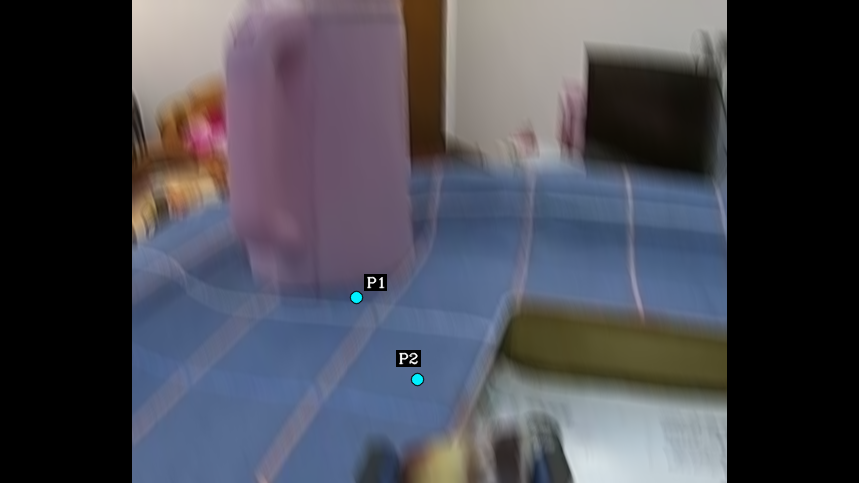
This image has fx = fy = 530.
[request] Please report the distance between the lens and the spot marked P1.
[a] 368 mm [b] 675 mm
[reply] a
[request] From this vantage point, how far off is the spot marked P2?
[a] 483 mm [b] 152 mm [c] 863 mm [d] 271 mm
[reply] d
